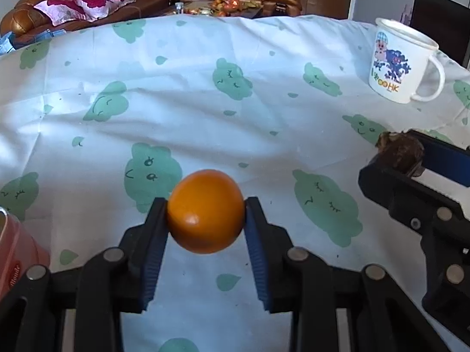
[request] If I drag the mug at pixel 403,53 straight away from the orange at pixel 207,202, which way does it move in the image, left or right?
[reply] right
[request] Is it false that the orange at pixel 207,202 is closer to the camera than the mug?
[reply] no
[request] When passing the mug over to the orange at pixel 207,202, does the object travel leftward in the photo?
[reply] yes
